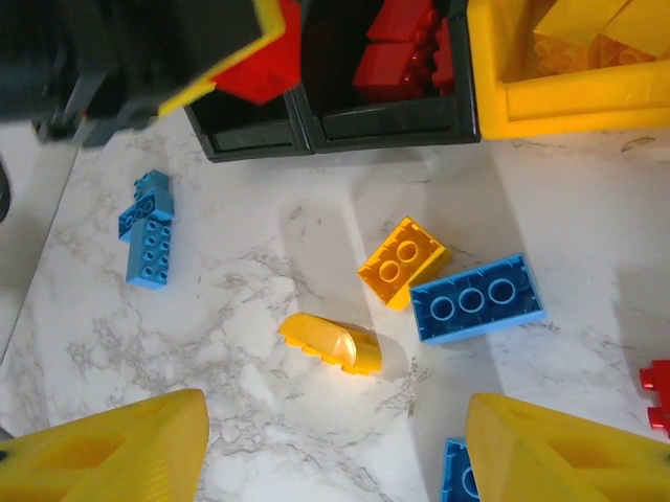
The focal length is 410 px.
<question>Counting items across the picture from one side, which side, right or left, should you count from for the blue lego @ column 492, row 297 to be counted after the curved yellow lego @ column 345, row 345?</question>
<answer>left</answer>
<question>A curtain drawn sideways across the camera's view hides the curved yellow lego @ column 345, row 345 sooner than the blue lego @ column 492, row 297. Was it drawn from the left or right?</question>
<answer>left</answer>
